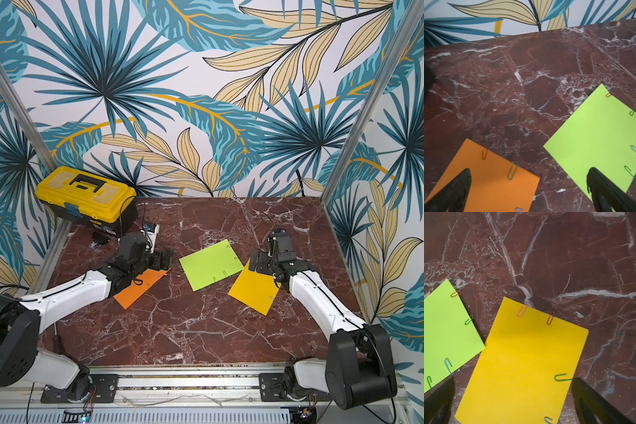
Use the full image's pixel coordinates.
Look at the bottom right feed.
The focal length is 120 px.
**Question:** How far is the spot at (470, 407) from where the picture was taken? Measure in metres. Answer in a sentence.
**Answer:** The spot at (470, 407) has a depth from the camera of 0.189 m.

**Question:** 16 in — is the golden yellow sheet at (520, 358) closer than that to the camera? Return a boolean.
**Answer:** true

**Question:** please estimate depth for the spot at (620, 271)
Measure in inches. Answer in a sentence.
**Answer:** The camera sees the spot at (620, 271) at a depth of 8.8 in.

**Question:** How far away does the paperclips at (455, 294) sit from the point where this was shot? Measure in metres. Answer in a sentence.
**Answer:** From the lens, the paperclips at (455, 294) is about 0.222 m away.

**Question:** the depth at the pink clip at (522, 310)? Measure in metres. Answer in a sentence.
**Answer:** The distance from the camera to the pink clip at (522, 310) is 0.214 m.

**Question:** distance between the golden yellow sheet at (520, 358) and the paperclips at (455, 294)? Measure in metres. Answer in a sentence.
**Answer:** The estimated distance from the paperclips at (455, 294) to the golden yellow sheet at (520, 358) is 0.175 m.

